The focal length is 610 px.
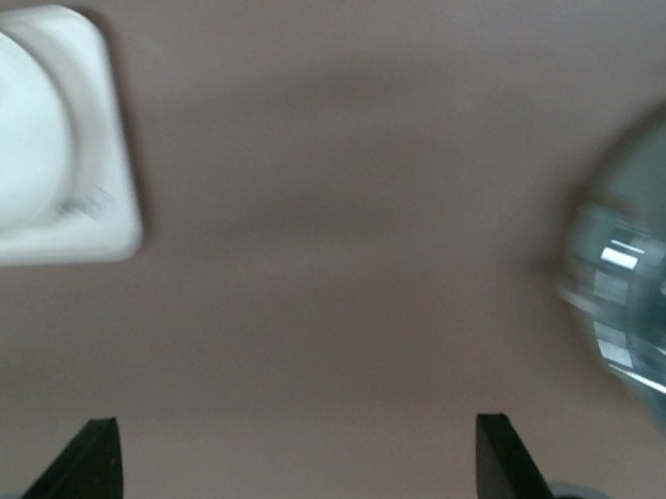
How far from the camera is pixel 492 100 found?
44.6 cm

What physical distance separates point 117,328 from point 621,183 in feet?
1.518

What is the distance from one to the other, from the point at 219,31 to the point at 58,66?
145 millimetres

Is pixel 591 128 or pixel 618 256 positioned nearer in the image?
pixel 618 256

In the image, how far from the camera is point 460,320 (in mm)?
515

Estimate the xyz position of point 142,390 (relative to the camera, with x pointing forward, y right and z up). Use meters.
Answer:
(0.612, -0.189, -0.139)

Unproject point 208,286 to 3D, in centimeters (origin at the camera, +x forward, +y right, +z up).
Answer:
(55.4, -11.3, -3.3)

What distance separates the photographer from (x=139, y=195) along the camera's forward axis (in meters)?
0.536

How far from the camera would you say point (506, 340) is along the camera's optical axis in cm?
51.3

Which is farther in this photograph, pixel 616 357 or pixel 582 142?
pixel 582 142

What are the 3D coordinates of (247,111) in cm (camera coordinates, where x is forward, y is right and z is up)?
(48.9, -7.0, 11.3)

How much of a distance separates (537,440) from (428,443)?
9.6 centimetres

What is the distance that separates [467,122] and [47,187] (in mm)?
370

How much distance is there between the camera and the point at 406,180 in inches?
18.99

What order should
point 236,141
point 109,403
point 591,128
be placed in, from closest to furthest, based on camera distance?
point 591,128
point 236,141
point 109,403

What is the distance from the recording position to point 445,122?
459mm

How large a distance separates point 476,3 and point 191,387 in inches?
17.00

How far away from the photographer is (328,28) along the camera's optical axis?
452mm

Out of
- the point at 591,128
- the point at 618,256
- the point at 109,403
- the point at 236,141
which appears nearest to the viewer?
the point at 618,256

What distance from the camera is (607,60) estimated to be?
420 mm

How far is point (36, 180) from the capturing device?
54.0cm

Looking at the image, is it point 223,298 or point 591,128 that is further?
point 223,298

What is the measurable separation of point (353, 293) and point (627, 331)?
22.5 centimetres
